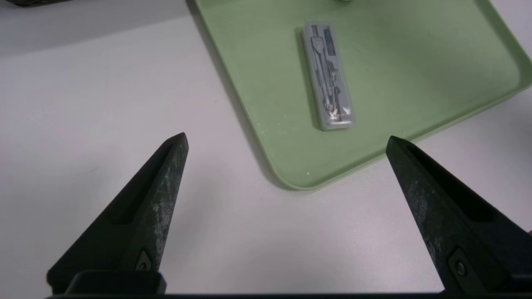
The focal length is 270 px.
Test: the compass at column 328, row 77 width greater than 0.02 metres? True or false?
True.
